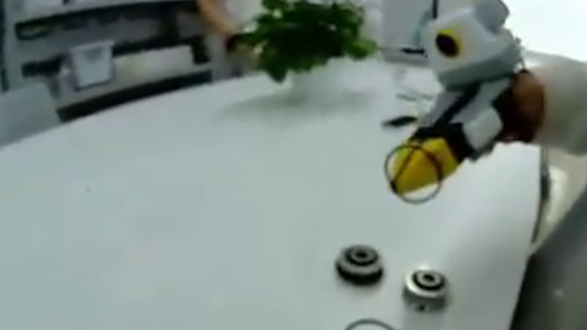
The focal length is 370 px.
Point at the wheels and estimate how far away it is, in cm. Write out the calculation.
Pixel: (362, 264)
Opposite edges: (336, 264), (382, 264)
Span in pixels = 382 - 336 = 46 px
Real span: about 4.2 cm
Depth = focal length * real span / span in pixels = 370 * 4.2 / 46 = 33.8 cm
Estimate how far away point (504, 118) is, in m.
0.253
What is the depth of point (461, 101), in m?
0.292
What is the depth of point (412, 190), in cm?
25.7
